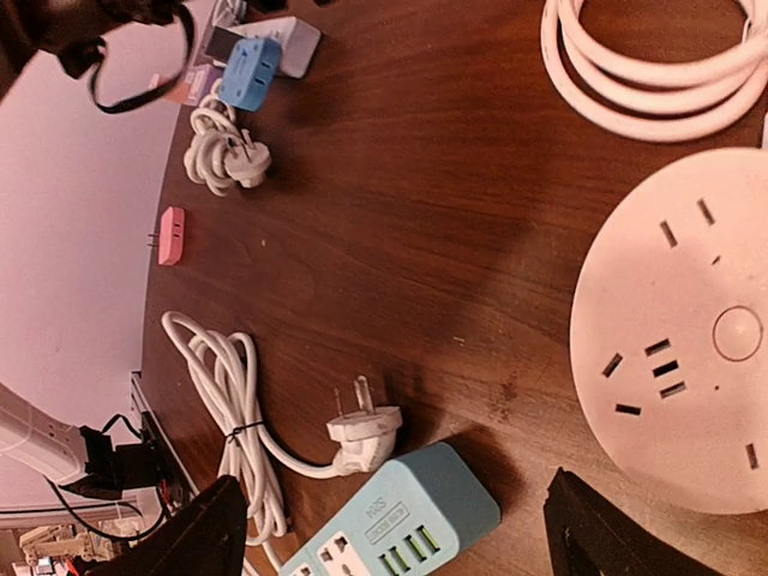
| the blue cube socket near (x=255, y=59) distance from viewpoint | 24.6 cm. |
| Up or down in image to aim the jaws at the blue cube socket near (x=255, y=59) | Up. |
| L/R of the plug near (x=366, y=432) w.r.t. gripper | Left. |
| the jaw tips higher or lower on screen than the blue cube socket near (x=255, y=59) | Lower. |
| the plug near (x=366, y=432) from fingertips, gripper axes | Left by 1.2 cm, down by 3.5 cm, forward by 6.2 cm. |
